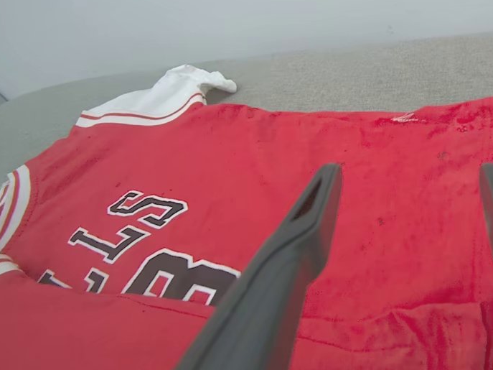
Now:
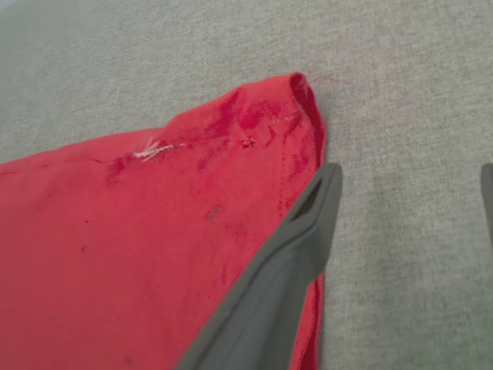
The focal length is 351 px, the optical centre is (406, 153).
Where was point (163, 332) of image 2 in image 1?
[324, 330]
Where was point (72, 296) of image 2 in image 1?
hidden
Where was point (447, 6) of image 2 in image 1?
out of view
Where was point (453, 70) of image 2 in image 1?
out of view
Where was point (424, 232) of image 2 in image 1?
out of view
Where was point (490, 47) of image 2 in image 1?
out of view
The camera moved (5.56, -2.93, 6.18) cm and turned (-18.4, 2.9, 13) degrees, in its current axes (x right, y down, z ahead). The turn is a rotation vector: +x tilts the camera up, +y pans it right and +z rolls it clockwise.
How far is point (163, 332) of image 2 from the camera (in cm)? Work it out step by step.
Match in image 1: (324, 330)
Lens distortion: too large to triangulate
Depth by eye ~ 12.6 cm
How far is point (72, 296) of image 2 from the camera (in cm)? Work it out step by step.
Match in image 1: hidden, so can't triangulate
Depth by eye ~ 14.3 cm
